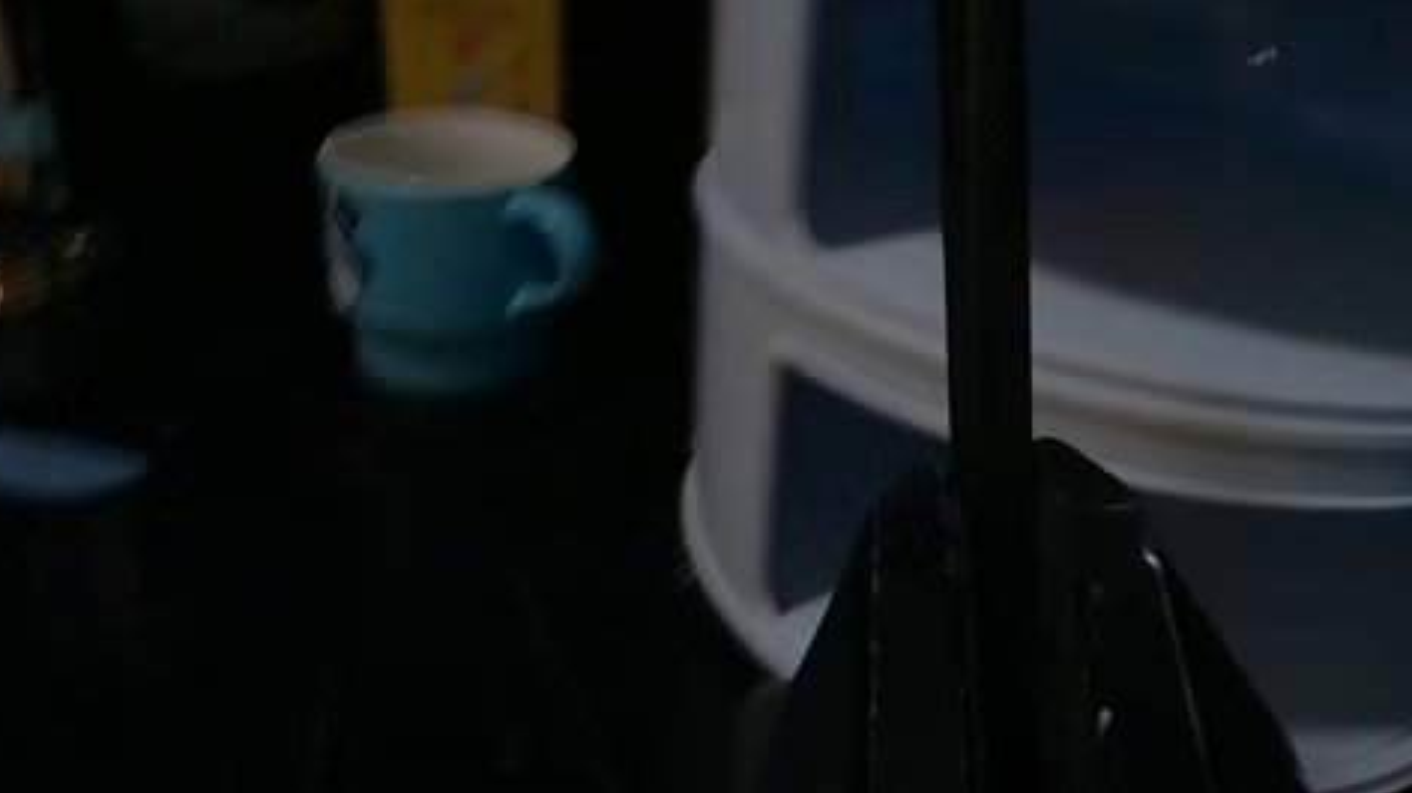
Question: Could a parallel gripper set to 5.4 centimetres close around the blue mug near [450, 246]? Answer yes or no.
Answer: no

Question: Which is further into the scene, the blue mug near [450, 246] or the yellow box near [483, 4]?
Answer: the yellow box

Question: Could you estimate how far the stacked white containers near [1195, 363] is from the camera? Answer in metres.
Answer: ~0.256 metres

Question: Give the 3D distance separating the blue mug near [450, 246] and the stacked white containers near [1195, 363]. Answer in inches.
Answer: ~10.1 inches

